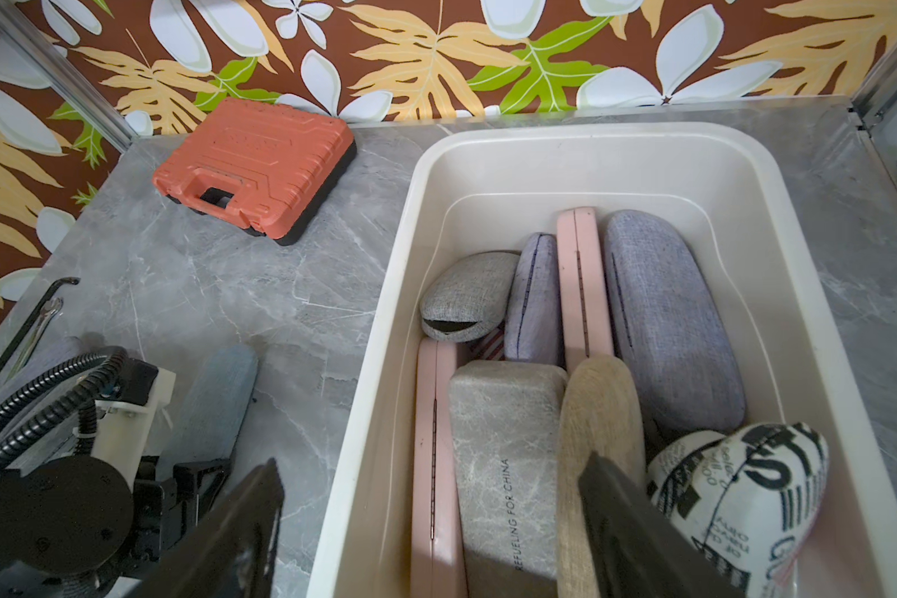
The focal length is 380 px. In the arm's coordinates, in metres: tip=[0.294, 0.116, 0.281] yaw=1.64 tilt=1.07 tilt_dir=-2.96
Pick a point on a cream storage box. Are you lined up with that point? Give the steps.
Cream storage box: pixel (582, 150)
Where the gripper would land if lowered straight down: (478, 519)
Gap right in the picture ≈ 0.098 m
Gap up in the picture ≈ 0.211 m
Picture right, in the arm's axes = (cos(yaw), sin(yaw)) = (cos(1.64), sin(1.64)) = (-0.069, 0.998)
Picture up, in the arm's axes = (-sin(yaw), cos(yaw)) = (-0.998, -0.069)
Move = gap right × picture right + gap up × picture up = 0.098 × (-0.069, 0.998) + 0.211 × (-0.998, -0.069) = (-0.217, 0.083) m
Target = tip + move = (0.294, 0.116) + (-0.217, 0.083) = (0.077, 0.199) m
Distance to move = √((-0.217)² + 0.083²) = 0.232 m
Lined up (within 0.02 m)? 0.232 ≥ 0.02, so no
